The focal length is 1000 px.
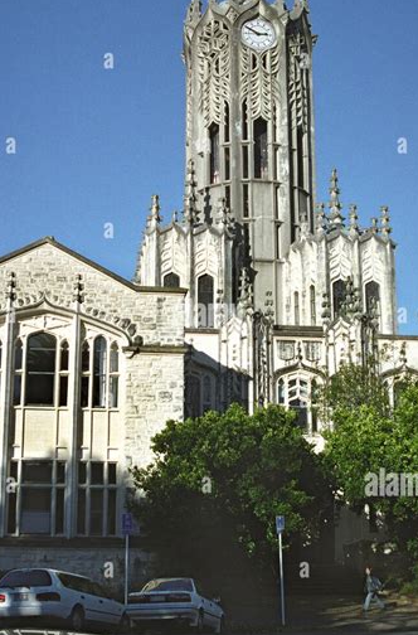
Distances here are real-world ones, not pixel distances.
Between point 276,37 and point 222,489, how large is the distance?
46298 mm

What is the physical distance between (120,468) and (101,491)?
103 centimetres

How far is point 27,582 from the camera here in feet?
69.3

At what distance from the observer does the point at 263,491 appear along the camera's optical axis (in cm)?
3050

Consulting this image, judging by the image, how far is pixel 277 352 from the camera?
4754 cm

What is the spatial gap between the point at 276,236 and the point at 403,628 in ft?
140

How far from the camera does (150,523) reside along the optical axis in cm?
3156

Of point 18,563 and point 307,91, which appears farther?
point 307,91

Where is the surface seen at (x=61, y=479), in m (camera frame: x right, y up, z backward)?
(-4.97, -5.43, -33.38)

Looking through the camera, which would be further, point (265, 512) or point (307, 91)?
point (307, 91)

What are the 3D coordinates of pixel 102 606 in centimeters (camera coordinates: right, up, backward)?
(-234, -636, -2179)

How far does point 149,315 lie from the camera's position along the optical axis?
1361 inches

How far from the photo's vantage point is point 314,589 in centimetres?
3490

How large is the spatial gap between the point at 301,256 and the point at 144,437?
2947cm

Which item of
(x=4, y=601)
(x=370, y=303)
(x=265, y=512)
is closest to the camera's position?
(x=4, y=601)

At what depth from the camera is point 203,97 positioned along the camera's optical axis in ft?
230

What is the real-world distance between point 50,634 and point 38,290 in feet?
86.3

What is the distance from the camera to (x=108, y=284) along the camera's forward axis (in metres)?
34.8

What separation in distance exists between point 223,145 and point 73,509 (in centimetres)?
3944

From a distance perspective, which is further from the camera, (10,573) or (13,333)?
(13,333)

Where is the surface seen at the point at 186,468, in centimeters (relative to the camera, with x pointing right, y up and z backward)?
(-68, -467, -3091)

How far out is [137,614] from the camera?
21.9 metres

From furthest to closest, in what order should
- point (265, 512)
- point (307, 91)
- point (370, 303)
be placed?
point (307, 91) > point (370, 303) > point (265, 512)
